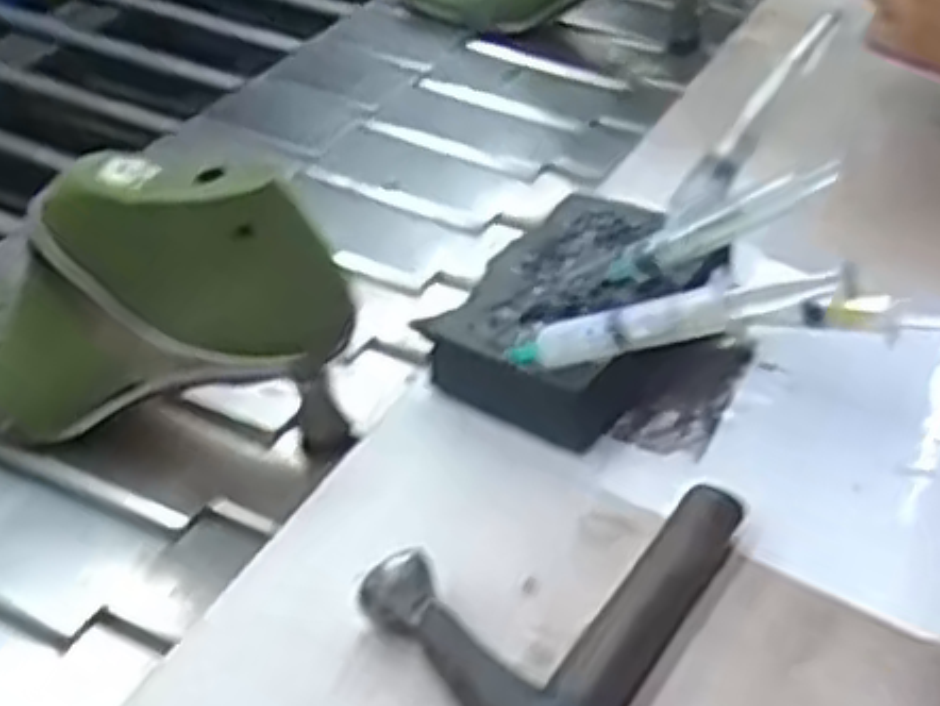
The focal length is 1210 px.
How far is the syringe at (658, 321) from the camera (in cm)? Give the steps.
Opposite edges: (508, 358), (852, 277)
Actual span ≈ 12.9 cm
Span in pixels = √((852 - 508)² + (358 - 277)²) = 353 px
Depth = focal length × actual span / span in pixels = 1210 × 12.9 / 353 = 44.2 cm
